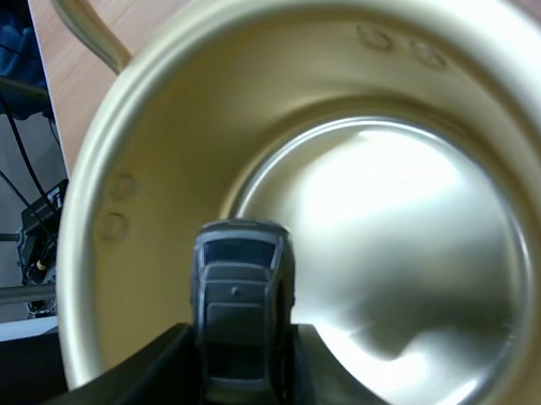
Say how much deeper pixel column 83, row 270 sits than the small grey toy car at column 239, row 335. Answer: 5.0 cm
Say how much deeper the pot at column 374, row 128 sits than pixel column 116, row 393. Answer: 8.2 cm
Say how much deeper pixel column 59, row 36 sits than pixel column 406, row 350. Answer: 15.6 cm
